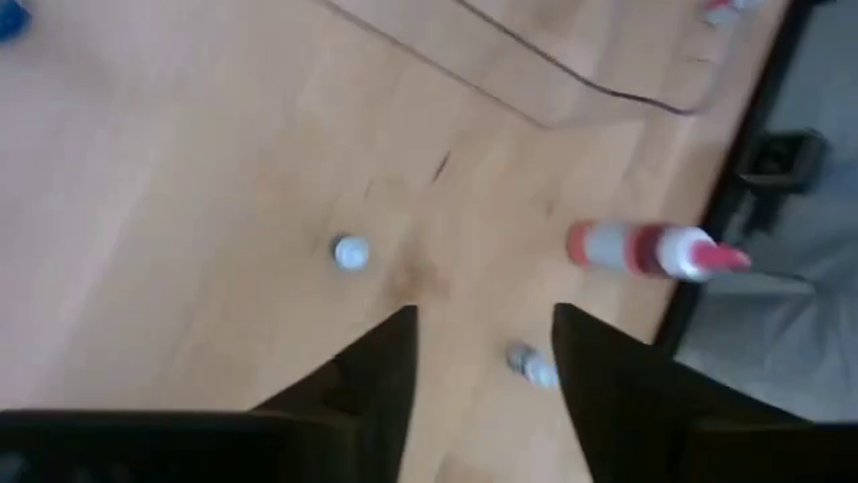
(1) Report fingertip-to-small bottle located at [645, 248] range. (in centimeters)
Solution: About 17.7 centimeters
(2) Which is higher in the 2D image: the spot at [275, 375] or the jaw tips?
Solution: The jaw tips
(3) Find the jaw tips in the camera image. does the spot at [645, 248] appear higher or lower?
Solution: Higher
